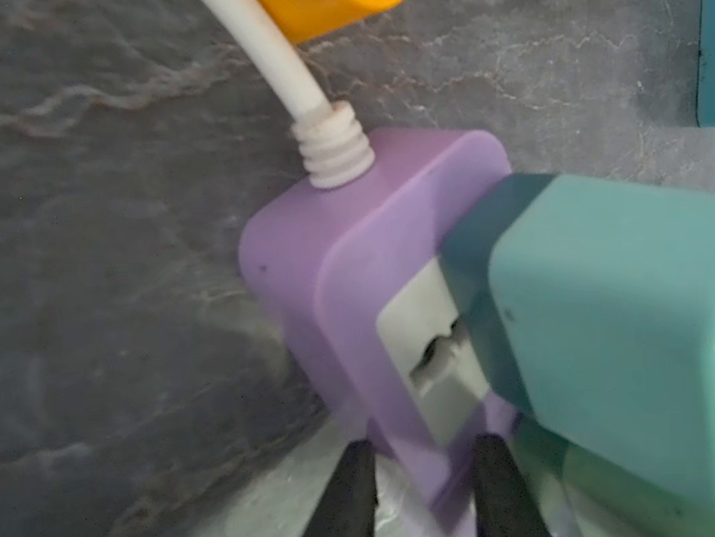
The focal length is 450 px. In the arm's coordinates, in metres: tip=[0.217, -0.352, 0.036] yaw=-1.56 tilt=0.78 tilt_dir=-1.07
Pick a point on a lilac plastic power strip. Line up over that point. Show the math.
Lilac plastic power strip: at (355, 229)
Where the gripper would land: (410, 468)
Offset right in the image ~ -0.017 m
Offset up in the image ~ 0.050 m
Image right, in the arm's axes = (cos(yaw), sin(yaw)) = (cos(-1.56), sin(-1.56)) = (0.011, -1.000)
Image up, in the arm's axes = (-sin(yaw), cos(yaw)) = (1.000, 0.011)
Move = offset right * image right + offset up * image up = -0.017 * (0.011, -1.000) + 0.050 * (1.000, 0.011) = (0.050, 0.018) m
Target = tip + move = (0.217, -0.352) + (0.050, 0.018) = (0.267, -0.334) m
Length of the move = sqrt(0.050**2 + 0.018**2) = 0.053 m
Already lined up (within 0.02 m)? 0.053 >= 0.02, so no
